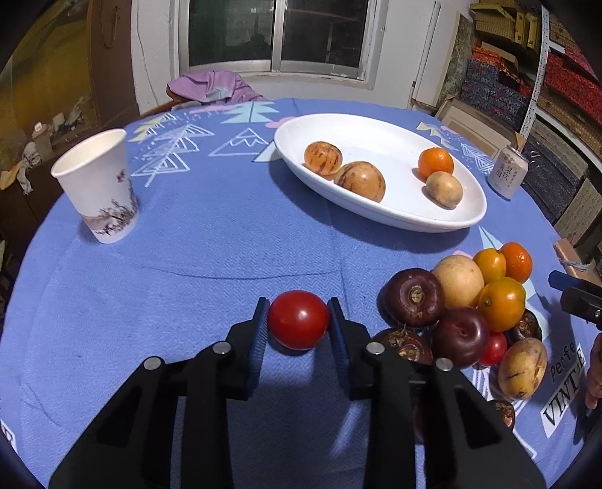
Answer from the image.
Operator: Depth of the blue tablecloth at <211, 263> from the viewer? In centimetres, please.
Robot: 15.5 cm
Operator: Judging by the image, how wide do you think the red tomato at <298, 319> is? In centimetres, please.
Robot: 2.9 cm
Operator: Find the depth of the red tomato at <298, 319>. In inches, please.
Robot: 4.0 in
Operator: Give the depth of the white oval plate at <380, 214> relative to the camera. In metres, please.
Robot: 0.158 m
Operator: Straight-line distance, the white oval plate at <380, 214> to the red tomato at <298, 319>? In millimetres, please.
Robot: 98 mm
